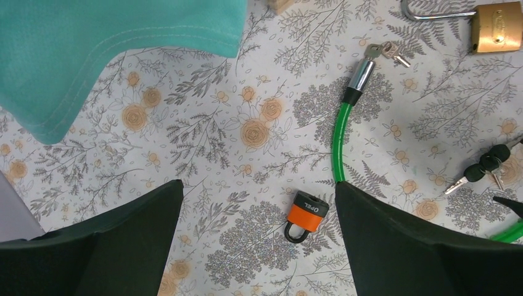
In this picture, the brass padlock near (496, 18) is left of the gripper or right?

Should be right.

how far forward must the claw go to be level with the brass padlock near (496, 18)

Around 23.6 centimetres forward.

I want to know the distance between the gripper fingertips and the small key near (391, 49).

29.4 centimetres, roughly.

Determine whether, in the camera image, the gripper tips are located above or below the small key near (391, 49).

The gripper tips appear below the small key near (391, 49) in the camera image.

